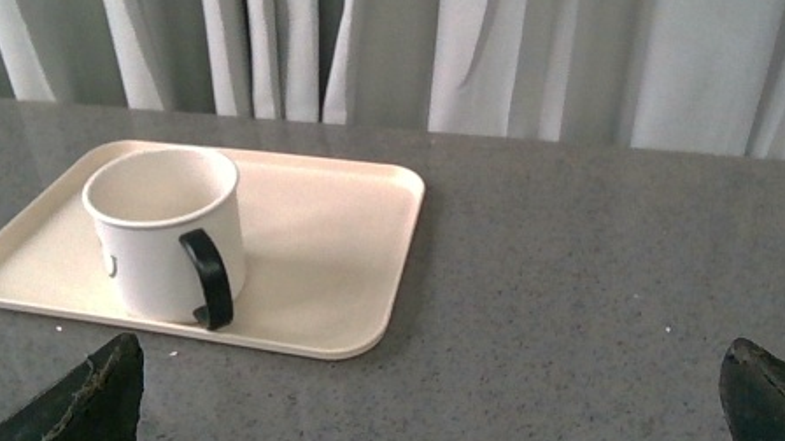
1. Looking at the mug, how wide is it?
The mug: about 0.082 metres.
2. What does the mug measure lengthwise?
It's 0.115 metres long.
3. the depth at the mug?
0.483 metres.
